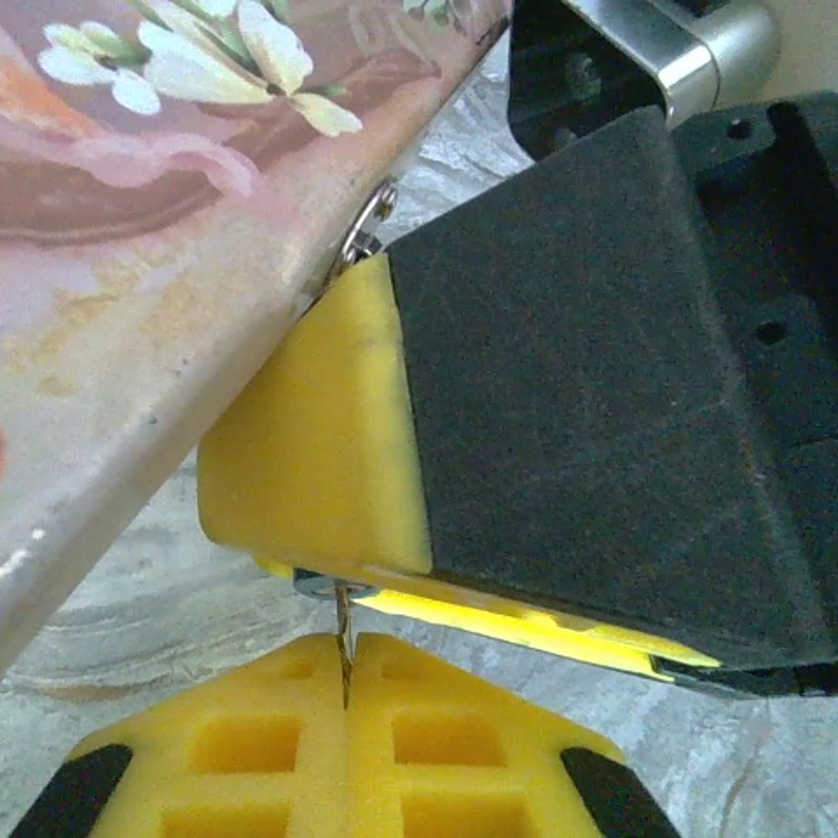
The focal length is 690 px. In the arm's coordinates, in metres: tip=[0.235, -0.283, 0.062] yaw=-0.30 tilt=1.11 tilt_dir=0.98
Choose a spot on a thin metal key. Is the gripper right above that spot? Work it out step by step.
Thin metal key: pixel (343, 639)
Where the gripper would land: (344, 677)
Error right in the image ~ -0.004 m
Error up in the image ~ 0.003 m
Image right, in the arm's axes = (cos(yaw), sin(yaw)) = (cos(-0.30), sin(-0.30)) = (0.955, -0.296)
Image up, in the arm's axes = (-sin(yaw), cos(yaw)) = (0.296, 0.955)
Move = error right * image right + error up * image up = -0.004 * (0.955, -0.296) + 0.003 * (0.296, 0.955) = (-0.003, 0.004) m
Goal = tip + move = (0.235, -0.283) + (-0.003, 0.004) = (0.232, -0.279) m
Distance to move = sqrt((-0.003)**2 + 0.004**2) = 0.005 m
Lined up (within 0.02 m)? 0.005 < 0.02, so yes
